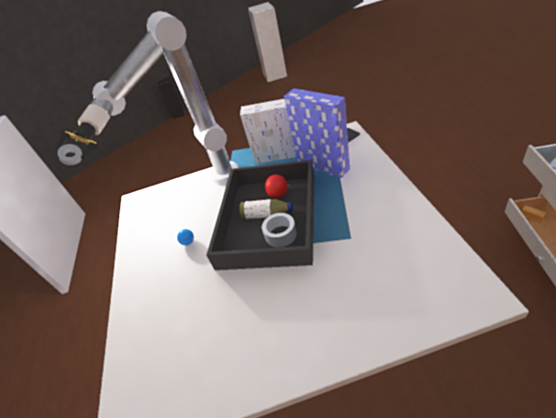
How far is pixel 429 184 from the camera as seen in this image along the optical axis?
239.9cm

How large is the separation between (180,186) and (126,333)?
0.612m

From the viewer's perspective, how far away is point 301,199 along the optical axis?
4.000 feet

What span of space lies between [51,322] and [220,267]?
1746 millimetres

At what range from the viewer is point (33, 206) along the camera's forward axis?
229.0 centimetres

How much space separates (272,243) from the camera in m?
1.083

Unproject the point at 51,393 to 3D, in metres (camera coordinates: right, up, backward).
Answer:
(-1.179, -0.961, -1.867)

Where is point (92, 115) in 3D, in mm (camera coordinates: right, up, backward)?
(-584, 294, -1121)

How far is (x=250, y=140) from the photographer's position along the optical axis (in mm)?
1350

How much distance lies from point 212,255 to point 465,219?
68.01 inches

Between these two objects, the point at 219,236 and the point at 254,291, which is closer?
the point at 254,291

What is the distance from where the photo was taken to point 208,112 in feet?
3.920

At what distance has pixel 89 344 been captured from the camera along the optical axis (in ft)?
6.668

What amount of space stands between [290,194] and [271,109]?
0.309 meters

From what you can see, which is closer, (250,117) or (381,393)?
(250,117)

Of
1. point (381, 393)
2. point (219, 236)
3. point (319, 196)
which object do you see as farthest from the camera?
point (381, 393)

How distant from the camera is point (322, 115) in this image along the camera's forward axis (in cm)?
112.5

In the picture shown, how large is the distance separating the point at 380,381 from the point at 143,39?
5.322 feet

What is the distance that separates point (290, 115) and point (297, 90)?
0.085m

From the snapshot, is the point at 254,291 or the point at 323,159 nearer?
the point at 254,291

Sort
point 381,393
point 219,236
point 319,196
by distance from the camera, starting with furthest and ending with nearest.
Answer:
point 381,393 → point 319,196 → point 219,236

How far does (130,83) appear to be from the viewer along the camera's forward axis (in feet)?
3.709

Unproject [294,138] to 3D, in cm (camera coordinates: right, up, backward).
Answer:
(5.8, 25.7, -128.6)
